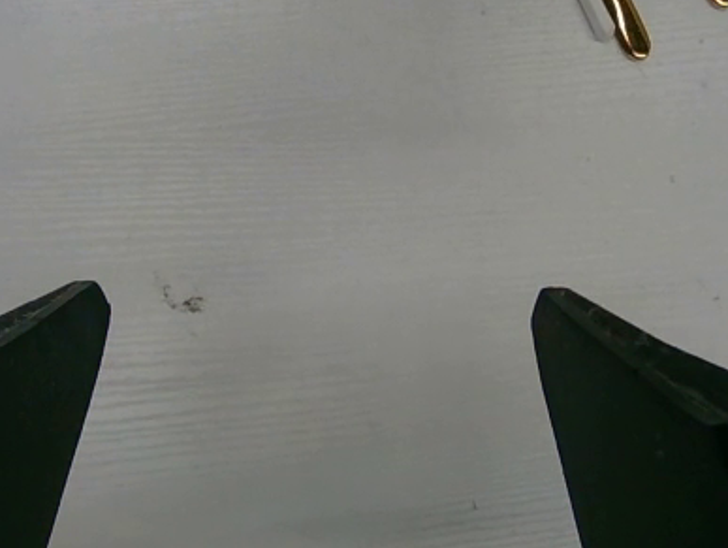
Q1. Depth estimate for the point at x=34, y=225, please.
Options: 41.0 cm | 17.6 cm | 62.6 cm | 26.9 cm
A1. 26.9 cm

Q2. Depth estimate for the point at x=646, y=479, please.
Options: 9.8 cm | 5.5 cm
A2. 9.8 cm

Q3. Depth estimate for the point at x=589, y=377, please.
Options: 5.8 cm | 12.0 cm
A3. 12.0 cm

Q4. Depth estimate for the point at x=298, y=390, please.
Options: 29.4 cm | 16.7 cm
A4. 29.4 cm

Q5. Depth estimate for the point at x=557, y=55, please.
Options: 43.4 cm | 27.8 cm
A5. 27.8 cm

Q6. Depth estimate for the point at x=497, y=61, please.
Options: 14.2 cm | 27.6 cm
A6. 27.6 cm

